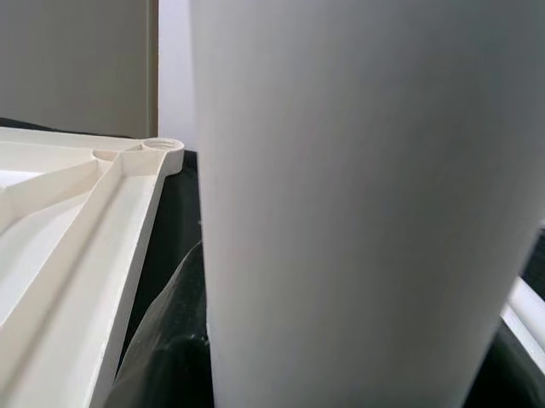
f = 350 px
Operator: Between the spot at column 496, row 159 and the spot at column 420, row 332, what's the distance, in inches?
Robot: 1.1 inches.
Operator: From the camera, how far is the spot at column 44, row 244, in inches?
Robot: 10.2 inches.
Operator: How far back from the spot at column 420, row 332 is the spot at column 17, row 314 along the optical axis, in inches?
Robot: 4.9 inches.
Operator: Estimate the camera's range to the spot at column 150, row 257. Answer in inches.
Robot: 9.8 inches.
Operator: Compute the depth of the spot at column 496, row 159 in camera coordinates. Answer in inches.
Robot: 1.8 inches.
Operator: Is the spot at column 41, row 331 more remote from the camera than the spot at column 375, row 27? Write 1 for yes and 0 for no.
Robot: 1
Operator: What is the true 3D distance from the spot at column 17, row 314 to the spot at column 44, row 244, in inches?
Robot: 3.7 inches.
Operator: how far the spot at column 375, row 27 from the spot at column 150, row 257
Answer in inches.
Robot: 9.4 inches.
